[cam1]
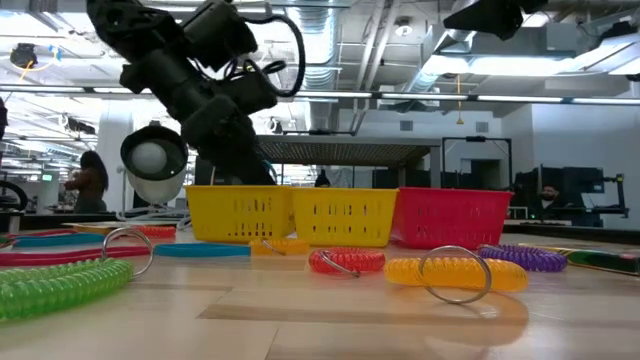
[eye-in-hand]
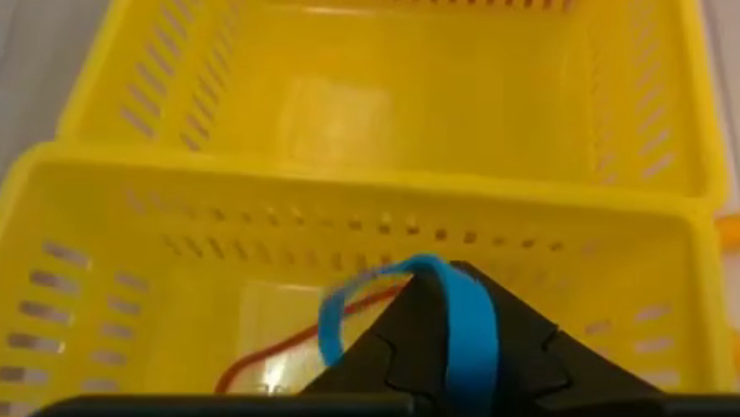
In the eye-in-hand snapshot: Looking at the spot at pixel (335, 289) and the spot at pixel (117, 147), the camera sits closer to the spot at pixel (117, 147).
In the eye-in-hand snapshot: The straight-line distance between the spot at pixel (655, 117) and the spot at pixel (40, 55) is 221 mm.
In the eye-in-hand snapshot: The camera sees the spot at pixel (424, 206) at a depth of 118 mm.
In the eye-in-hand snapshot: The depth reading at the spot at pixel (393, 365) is 65 mm.
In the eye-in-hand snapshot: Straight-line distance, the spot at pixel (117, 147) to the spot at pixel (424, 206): 70 mm.
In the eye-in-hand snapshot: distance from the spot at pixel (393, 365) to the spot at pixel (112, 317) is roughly 111 mm
